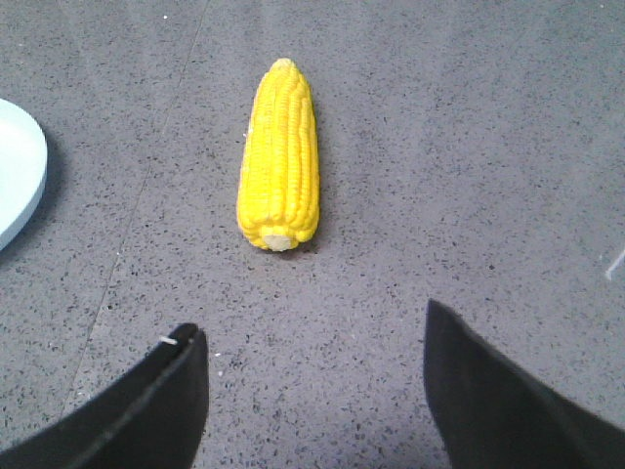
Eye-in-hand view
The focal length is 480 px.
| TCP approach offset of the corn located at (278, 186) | 18 centimeters. |
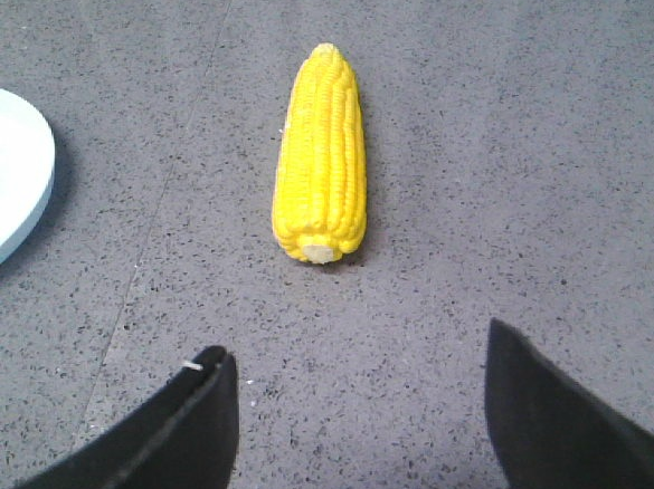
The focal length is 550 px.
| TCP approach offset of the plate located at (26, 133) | 25 centimeters. |
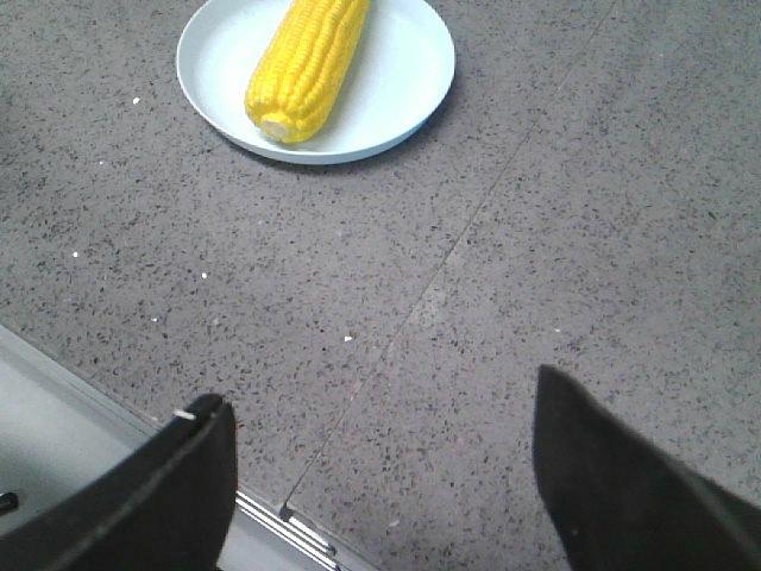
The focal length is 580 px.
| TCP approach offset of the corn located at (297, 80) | 26 centimeters. |
